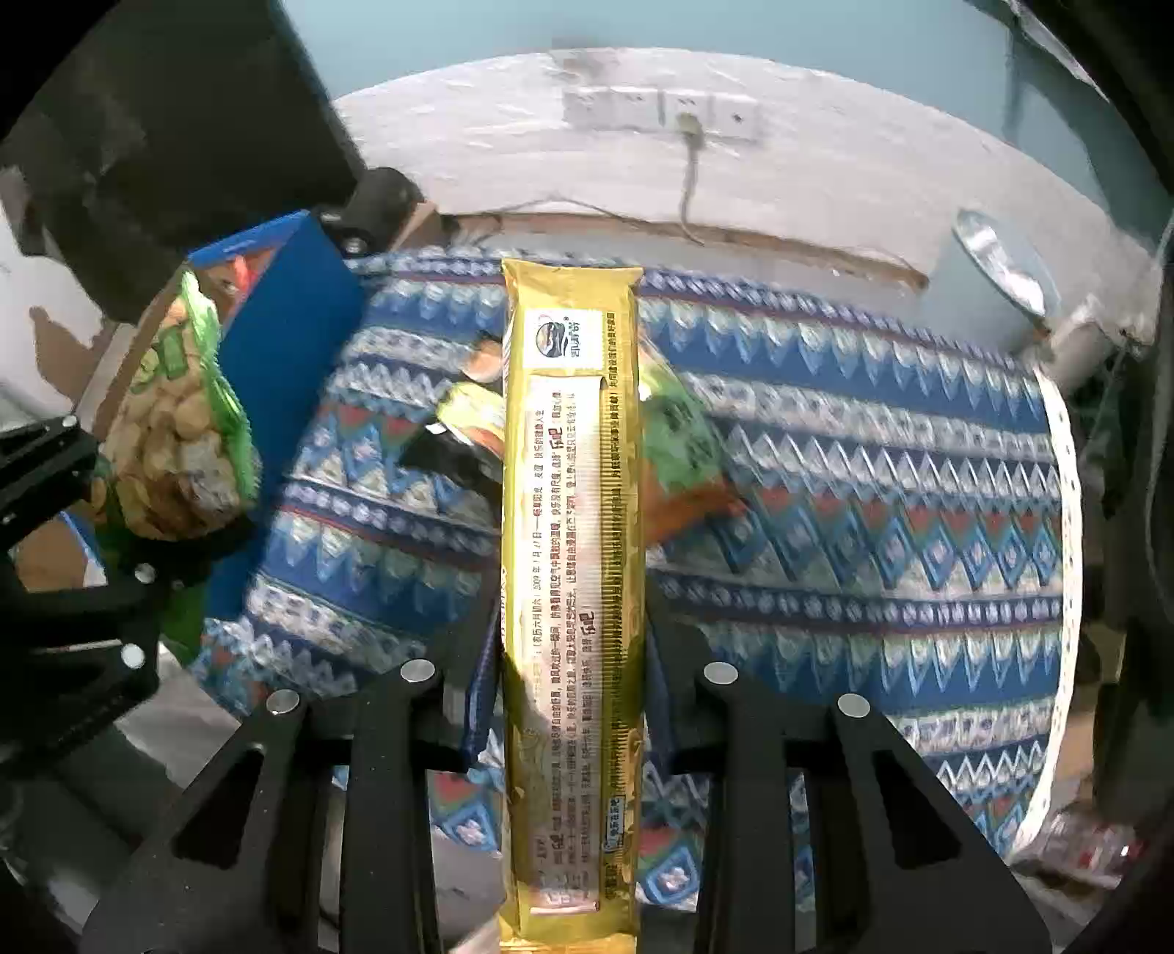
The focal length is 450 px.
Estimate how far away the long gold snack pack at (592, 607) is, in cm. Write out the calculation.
Actual size ≈ 3.0 cm
Edge pixels: (502, 607), (643, 607)
Apparent size = 643 - 502 = 141 px
Depth = focal length × actual size / apparent size = 450 × 3.0 / 141 = 9.6 cm
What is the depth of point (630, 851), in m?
0.080
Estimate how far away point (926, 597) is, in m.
0.214
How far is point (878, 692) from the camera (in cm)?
20.0
